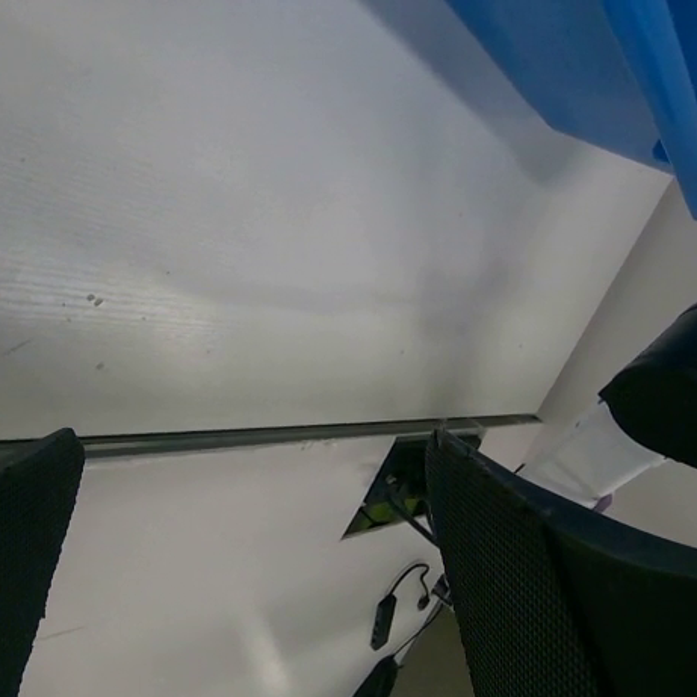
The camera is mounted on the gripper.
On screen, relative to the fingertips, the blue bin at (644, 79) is higher.
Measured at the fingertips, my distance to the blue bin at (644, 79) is 25 cm.
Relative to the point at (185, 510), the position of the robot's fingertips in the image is higher.
